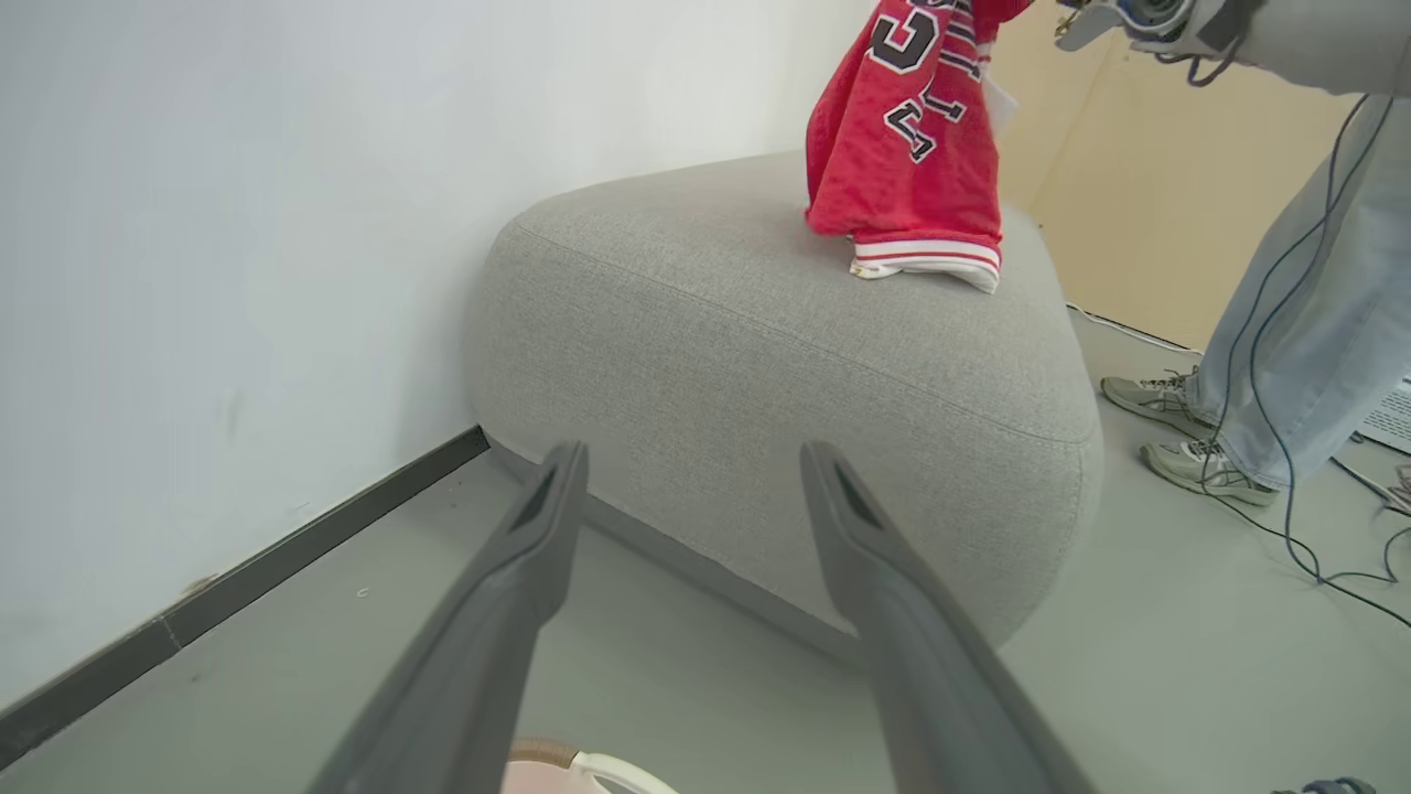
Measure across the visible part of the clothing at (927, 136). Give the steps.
Real size ≈ 14.3 cm
Opposite edges: (809, 124), (994, 144)
Apparent size = sqrt((994 - 809)^2 + (144 - 124)^2) = 186 px
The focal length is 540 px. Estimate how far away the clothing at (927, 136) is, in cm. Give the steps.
Depth = focal length * real size / apparent size = 540 * 14.3 / 186 = 41.5 cm
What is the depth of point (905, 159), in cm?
40.9
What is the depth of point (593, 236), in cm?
44.3
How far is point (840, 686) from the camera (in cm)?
51.0
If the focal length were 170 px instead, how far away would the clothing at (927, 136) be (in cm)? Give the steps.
Depth = focal length * real size / apparent size = 170 * 14.3 / 186 = 13.1 cm
